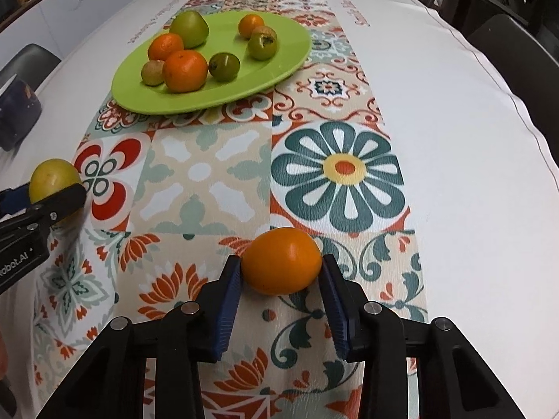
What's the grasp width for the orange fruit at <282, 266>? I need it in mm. 36 mm
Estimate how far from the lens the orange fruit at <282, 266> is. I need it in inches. 3.9 in
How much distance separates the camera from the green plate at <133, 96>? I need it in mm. 186 mm
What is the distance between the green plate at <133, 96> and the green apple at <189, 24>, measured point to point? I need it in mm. 107 mm
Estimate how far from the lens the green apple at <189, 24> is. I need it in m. 0.211 m
